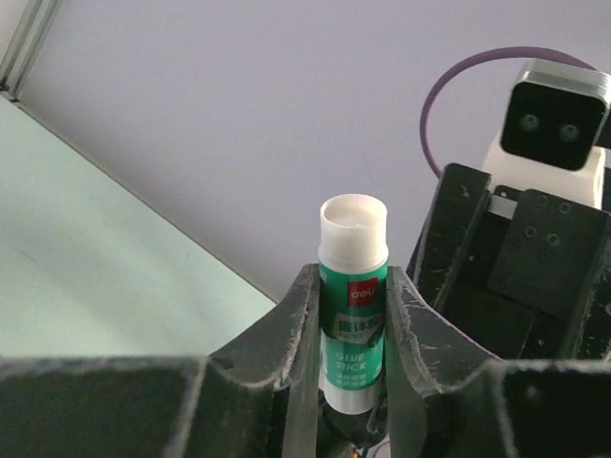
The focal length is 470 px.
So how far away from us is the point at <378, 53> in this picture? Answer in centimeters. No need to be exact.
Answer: 75cm
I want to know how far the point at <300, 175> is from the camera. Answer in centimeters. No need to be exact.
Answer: 85cm
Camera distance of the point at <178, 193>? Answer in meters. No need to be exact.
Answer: 0.92m
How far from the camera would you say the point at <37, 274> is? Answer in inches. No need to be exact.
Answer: 25in
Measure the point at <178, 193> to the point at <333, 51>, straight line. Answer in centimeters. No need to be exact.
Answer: 39cm
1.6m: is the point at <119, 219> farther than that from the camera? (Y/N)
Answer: N
